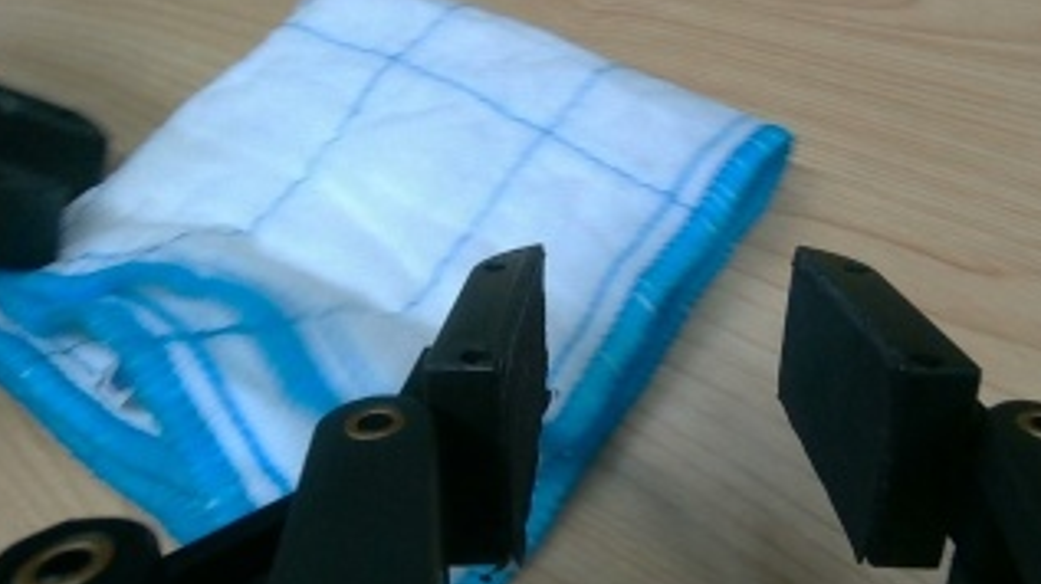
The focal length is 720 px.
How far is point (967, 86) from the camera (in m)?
0.190
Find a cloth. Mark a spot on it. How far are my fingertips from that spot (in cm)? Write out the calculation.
Where the fingertips would meet: at (653, 316), depth ≈ 11.2 cm
Cloth: at (415, 139), depth ≈ 16.3 cm
Ahead = object depth − fingertip depth = 16.3 − 11.2 = 5.1 cm
Right of the fingertips ≈ -5.0 cm
Down from the fingertips ≈ -3.7 cm
Distance = √(ahead² + right² + down²) = √(5.1² + (-5.0)² + (-3.7)²) = 8.0 cm
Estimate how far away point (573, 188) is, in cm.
15.3
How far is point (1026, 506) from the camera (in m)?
0.058
